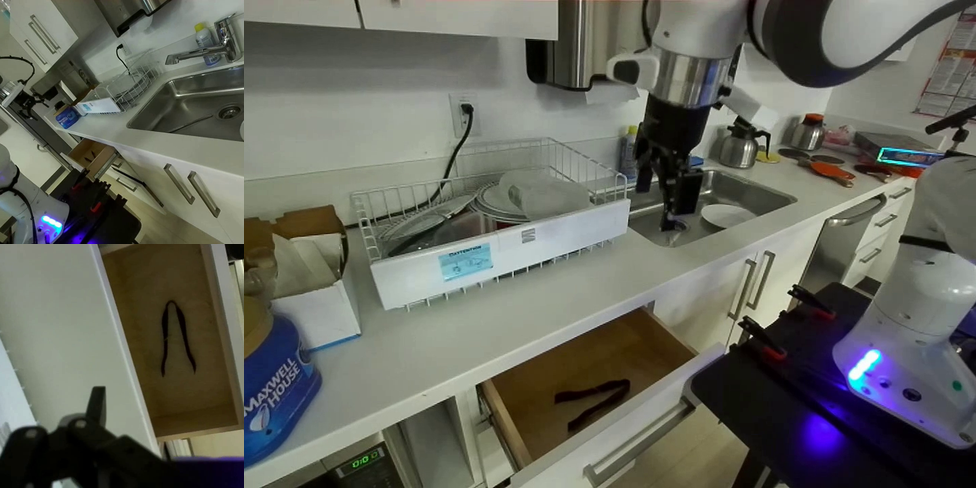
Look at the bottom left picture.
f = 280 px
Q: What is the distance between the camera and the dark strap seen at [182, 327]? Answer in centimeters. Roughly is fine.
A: The dark strap seen at [182, 327] sits 56 centimeters from the camera.
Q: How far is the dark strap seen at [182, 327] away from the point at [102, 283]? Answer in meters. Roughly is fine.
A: The straight-line distance between the dark strap seen at [182, 327] and the point at [102, 283] is 0.22 meters.
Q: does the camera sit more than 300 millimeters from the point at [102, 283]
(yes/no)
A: yes
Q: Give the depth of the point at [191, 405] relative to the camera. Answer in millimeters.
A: Relative to the camera, the point at [191, 405] sits at a depth of 617 millimeters.
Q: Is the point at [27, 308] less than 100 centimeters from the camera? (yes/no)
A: yes
